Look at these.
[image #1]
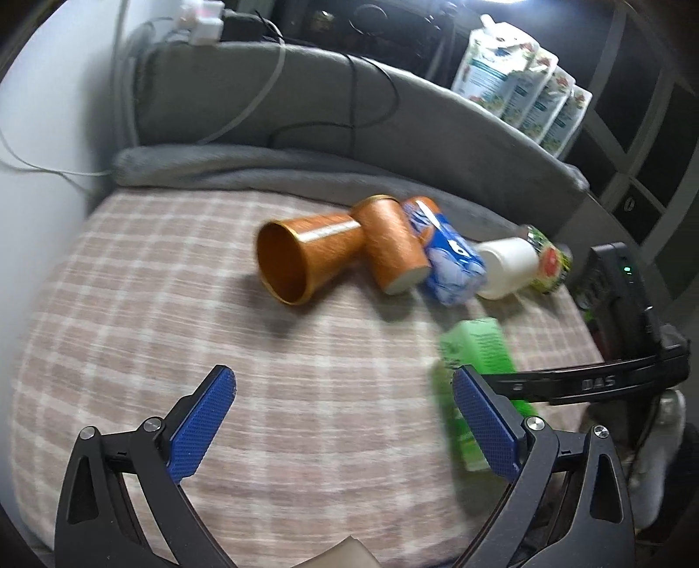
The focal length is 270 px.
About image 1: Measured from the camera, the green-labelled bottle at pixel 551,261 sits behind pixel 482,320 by 11.6 cm.
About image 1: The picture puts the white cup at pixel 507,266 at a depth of 26.3 cm.
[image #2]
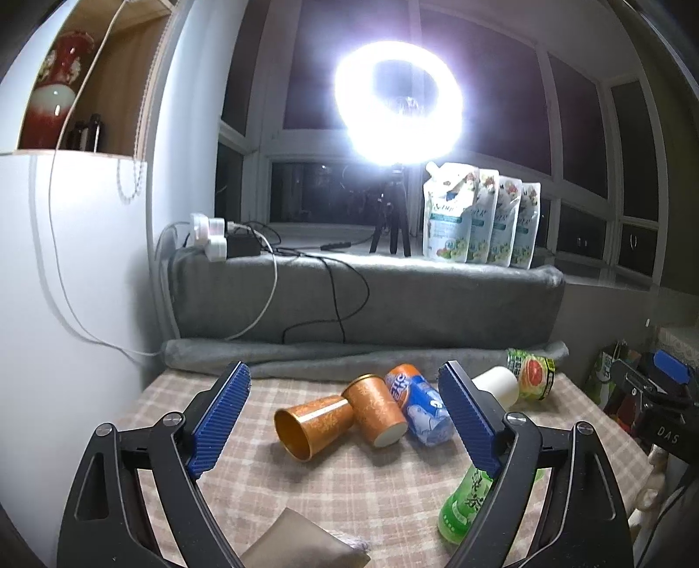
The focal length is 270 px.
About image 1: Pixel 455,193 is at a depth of 38.8 cm.
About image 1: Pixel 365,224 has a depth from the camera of 25.1 cm.
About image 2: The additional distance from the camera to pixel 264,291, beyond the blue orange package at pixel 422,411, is 14.0 cm.
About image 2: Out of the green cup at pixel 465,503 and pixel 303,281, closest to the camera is the green cup at pixel 465,503.
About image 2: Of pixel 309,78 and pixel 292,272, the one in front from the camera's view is pixel 292,272.
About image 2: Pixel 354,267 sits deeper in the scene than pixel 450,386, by 34.3 cm.
